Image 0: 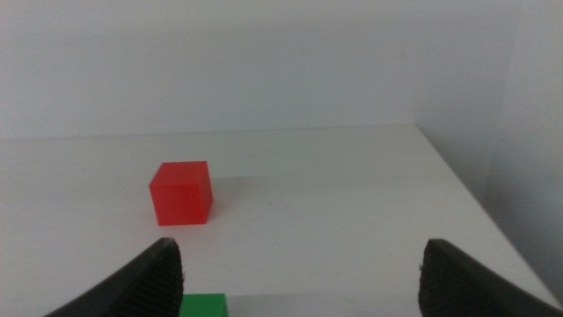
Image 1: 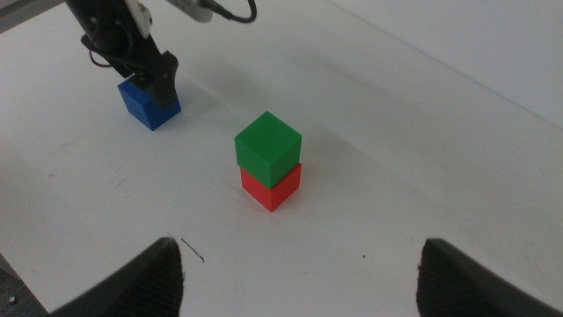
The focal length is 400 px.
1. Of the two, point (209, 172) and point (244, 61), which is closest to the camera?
point (209, 172)
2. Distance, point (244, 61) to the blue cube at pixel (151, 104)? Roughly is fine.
around 17 centimeters
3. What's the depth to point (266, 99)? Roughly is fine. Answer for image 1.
around 56 centimeters
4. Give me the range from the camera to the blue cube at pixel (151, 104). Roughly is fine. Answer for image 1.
around 50 centimeters
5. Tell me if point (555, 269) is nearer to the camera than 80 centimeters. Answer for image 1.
yes
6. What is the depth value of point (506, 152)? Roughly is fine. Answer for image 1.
around 54 centimeters
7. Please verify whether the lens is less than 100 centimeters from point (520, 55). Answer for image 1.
yes
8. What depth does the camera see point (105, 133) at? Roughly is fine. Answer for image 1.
around 53 centimeters
